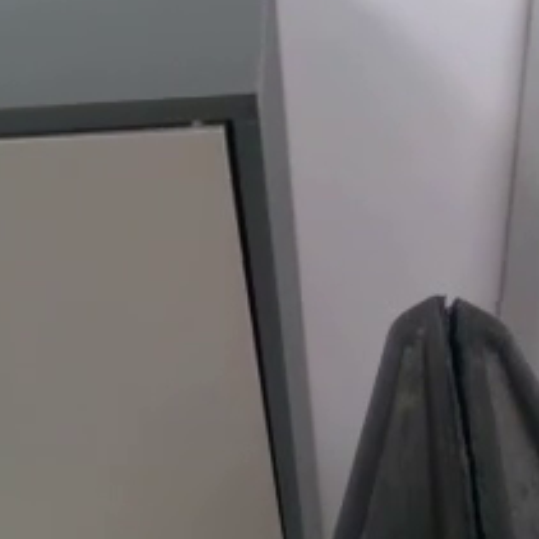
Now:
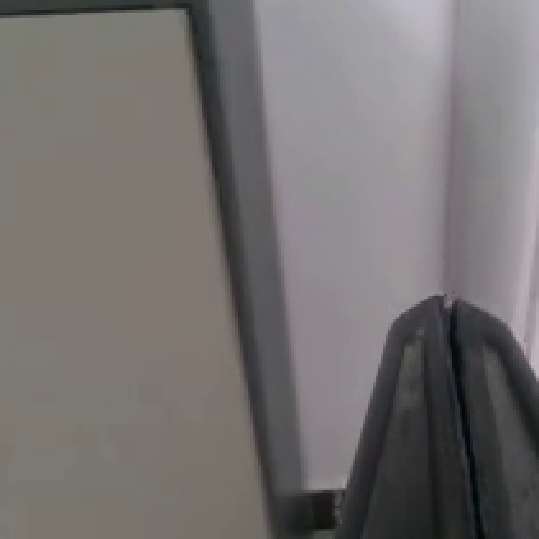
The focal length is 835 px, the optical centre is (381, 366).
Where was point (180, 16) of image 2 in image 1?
[218, 134]
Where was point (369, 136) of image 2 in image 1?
[413, 214]
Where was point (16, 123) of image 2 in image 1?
out of view
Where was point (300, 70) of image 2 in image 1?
[335, 141]
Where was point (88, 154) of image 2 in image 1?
[84, 301]
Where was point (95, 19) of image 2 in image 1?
[94, 137]
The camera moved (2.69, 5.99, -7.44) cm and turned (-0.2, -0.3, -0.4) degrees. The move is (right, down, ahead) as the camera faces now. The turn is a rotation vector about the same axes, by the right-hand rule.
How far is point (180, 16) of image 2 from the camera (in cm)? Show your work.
Match in image 1: (218, 134)
Lens distortion: small
Corrected for the turn = (218, 134) rotated by (0.2, 0.3, 0.4) degrees = (224, 130)
Disparity in y = 130 - 16 = 114 px
Pixels from centre = 130 - 366 = -236 px
Depth = (focal length · move down - pixels from centre · move ahead) / disparity = (835 · 5.99 - (-236) · (-7.44)) / 114 = (5001.65 - 1755.84) / 114 = 3245.81 / 114 = 28.5 cm
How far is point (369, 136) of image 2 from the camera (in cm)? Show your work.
Match in image 1: (413, 214)
Lens distortion: small
Corrected for the turn = (413, 214) rotated by (0.2, 0.3, 0.4) degrees = (418, 211)
Disparity in y = 211 - 136 = 75 px
Pixels from centre = 211 - 366 = -155 px
Depth = (focal length · move down - pixels from centre · move ahead) / disparity = (835 · 5.99 - (-155) · (-7.44)) / 75 = (5001.65 - 1153.2) / 75 = 3848.45 / 75 = 51.3 cm
